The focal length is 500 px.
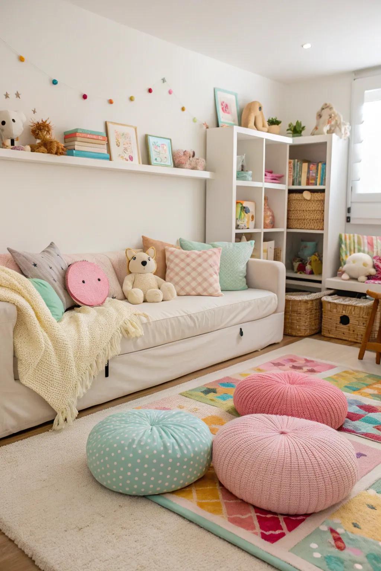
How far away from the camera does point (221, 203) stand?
4.24 meters

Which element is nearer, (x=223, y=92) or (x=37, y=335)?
(x=37, y=335)

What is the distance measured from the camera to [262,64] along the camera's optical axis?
4.42m

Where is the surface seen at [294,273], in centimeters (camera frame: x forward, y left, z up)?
(495, -103, 12)

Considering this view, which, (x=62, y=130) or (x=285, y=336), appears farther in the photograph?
(x=285, y=336)

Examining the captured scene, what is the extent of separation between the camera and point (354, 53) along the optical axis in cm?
411

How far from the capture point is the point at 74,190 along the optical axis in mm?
3352

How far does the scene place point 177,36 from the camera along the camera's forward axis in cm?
373

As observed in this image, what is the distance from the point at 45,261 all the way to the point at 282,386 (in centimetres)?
148

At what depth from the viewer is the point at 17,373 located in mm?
2271

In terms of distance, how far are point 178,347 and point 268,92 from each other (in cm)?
307

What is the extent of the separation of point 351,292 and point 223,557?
3.57 m

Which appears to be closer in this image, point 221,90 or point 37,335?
point 37,335

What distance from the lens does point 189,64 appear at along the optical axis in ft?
13.4

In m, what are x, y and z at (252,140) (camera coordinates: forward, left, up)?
(4.51, -0.56, 1.31)

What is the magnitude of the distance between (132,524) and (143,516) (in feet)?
0.18

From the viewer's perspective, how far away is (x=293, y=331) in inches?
166

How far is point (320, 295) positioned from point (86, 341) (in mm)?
2497

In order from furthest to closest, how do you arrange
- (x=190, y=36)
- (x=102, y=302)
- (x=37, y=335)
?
1. (x=190, y=36)
2. (x=102, y=302)
3. (x=37, y=335)

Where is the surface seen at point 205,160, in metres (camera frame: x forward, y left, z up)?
(4.31, -0.13, 1.08)

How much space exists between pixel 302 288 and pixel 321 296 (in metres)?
0.68

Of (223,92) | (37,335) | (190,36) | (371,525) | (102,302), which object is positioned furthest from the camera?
(223,92)

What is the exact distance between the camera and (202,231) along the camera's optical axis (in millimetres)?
4410
